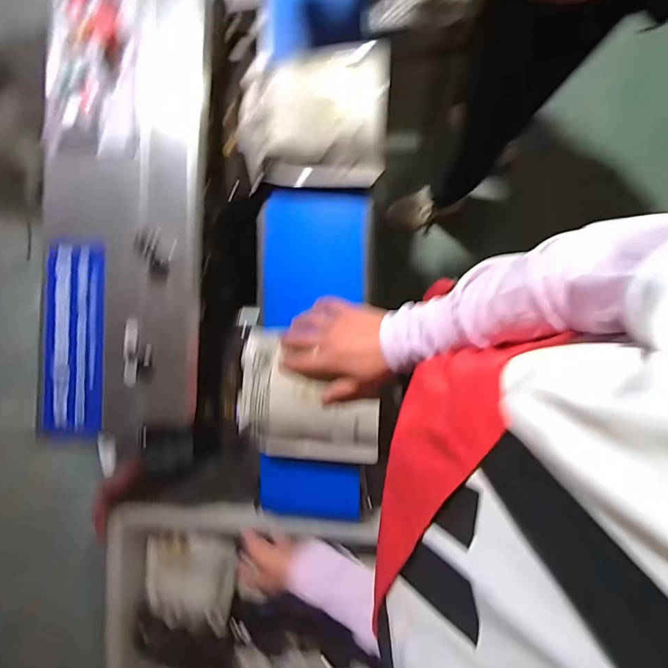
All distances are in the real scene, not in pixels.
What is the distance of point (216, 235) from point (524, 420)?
453mm

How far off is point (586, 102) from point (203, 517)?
67.88 inches

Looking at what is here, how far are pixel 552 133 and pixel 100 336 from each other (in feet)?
4.170

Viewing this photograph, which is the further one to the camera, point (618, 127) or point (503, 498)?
point (618, 127)

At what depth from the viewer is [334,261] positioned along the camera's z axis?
0.574 meters

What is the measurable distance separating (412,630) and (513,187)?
4.238 ft

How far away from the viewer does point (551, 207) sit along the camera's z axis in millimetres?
1312

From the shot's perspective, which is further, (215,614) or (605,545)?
(215,614)

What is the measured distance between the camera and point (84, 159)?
49.7 cm

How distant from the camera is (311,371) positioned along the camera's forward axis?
503mm

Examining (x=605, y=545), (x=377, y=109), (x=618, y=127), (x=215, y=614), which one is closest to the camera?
(x=605, y=545)

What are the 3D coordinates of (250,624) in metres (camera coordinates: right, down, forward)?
(-0.135, 0.467, 0.699)

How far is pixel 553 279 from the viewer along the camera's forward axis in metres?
0.337

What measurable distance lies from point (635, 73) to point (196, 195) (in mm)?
1512

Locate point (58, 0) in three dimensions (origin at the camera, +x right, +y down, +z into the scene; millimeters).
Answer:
(-331, -401, 506)

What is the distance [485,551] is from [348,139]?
45.4 cm

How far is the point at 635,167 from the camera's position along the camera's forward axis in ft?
4.762

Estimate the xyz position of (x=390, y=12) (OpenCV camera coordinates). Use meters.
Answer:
(0.115, -0.664, 0.878)

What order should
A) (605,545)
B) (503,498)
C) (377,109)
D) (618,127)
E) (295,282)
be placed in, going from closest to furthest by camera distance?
(605,545)
(503,498)
(377,109)
(295,282)
(618,127)

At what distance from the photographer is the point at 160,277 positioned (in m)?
0.494

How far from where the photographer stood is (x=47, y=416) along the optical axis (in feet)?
1.659

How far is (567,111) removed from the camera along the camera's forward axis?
1.536 metres

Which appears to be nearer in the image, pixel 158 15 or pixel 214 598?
pixel 158 15
